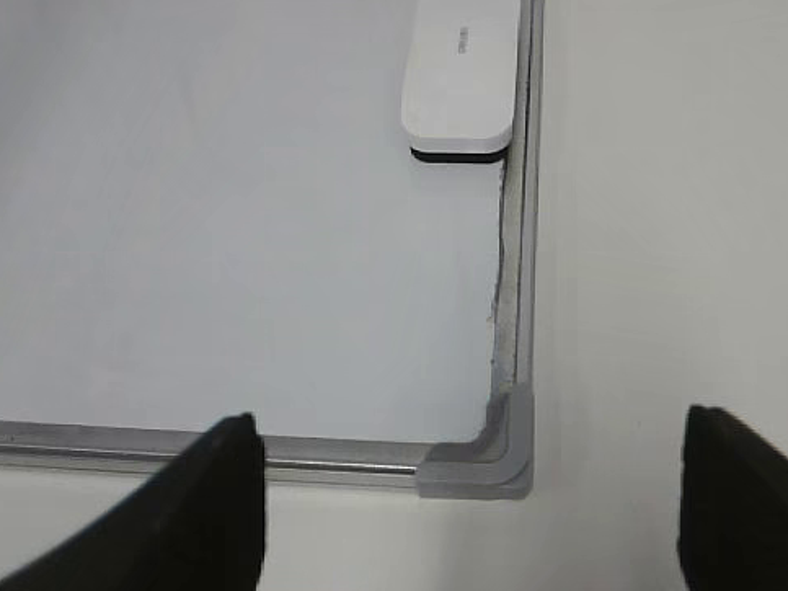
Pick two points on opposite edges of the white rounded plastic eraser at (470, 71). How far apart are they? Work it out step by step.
Actual span ≈ 6.2 cm
Edge pixels: (406, 68), (516, 74)
Span in pixels = √((516 − 406)² + (74 − 68)²) = 110 px
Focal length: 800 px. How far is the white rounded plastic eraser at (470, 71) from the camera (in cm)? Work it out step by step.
Distance from the camera = focal length × actual span ÷ span in pixels = 800 × 6.2 ÷ 110 = 45.1 cm
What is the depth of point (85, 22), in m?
0.520
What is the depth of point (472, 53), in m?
0.451
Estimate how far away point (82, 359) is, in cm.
37.4
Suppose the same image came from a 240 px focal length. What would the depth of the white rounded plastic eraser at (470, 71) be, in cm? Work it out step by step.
Distance from the camera = focal length × actual span ÷ span in pixels = 240 × 6.2 ÷ 110 = 13.5 cm
